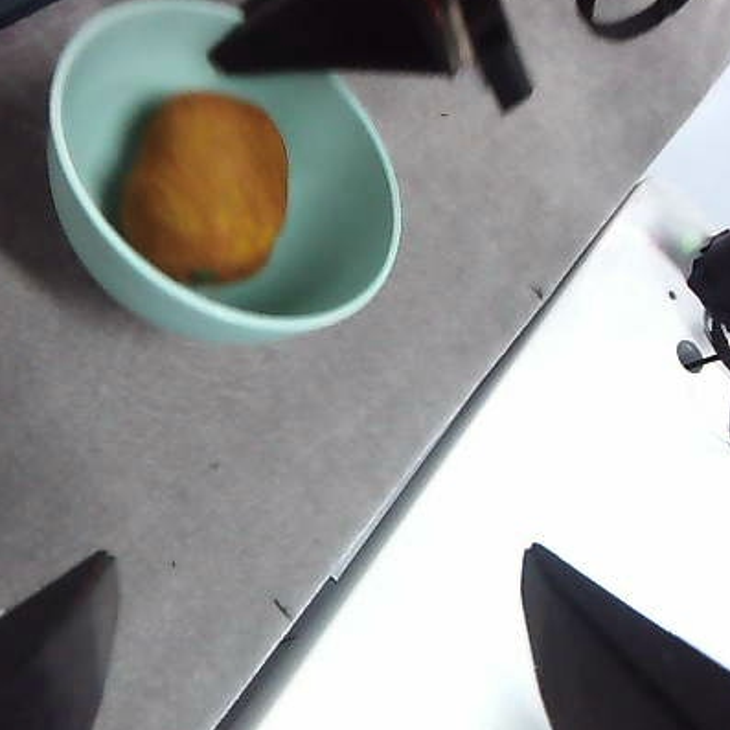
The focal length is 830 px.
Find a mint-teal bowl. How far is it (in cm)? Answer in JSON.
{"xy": [138, 52], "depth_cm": 28.9}
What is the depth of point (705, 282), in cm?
49.0
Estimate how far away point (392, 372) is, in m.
0.378
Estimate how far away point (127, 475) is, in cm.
30.7
